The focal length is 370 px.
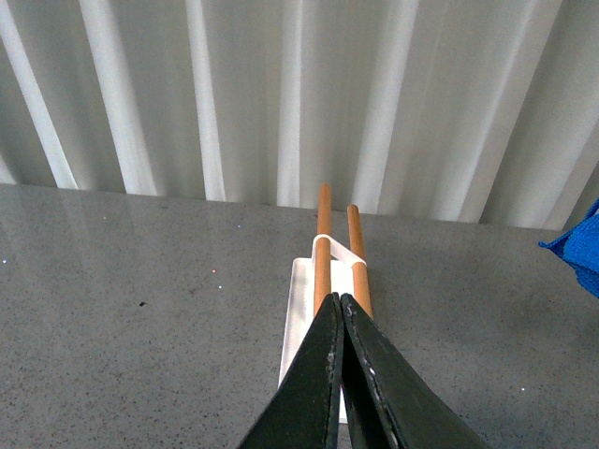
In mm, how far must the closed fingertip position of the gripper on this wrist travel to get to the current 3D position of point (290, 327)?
363

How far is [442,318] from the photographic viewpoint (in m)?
0.482

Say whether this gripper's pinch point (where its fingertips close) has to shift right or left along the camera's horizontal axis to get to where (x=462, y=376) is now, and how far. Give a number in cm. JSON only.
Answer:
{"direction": "right", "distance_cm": 17.1}

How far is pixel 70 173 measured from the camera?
2.317 feet

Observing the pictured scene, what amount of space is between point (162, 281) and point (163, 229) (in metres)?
0.138

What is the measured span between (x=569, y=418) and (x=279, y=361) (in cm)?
30.1

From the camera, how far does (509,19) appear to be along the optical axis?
508 millimetres

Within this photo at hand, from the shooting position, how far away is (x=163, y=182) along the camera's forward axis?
2.381 ft

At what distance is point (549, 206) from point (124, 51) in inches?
29.88

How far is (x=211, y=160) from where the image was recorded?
0.669 meters

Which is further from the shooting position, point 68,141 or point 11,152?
point 11,152

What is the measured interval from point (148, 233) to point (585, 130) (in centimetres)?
71.1

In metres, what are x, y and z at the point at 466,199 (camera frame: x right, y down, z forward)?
(0.301, -0.055, 0.670)

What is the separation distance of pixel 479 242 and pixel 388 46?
1.173 feet

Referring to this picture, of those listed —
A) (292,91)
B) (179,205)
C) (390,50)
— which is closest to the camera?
(390,50)

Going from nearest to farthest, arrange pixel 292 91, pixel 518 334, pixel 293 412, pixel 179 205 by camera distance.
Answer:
pixel 293 412 → pixel 518 334 → pixel 292 91 → pixel 179 205

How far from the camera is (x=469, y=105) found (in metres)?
0.593

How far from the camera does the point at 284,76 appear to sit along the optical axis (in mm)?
581

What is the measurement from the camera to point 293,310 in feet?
1.562

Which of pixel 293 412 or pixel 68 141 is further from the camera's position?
pixel 68 141

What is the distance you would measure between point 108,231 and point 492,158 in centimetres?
65.7

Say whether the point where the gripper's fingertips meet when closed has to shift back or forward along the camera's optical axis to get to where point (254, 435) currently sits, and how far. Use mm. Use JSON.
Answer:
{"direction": "back", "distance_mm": 45}

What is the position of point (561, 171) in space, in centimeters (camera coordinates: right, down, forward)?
(43.9, -9.8, 62.1)

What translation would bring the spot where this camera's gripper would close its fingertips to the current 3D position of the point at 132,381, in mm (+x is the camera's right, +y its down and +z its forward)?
(-181, 134, 280)

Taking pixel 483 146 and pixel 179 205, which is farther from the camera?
pixel 179 205

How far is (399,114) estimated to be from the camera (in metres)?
0.592

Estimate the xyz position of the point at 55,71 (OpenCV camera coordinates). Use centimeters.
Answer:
(-40.4, -26.3, 61.2)
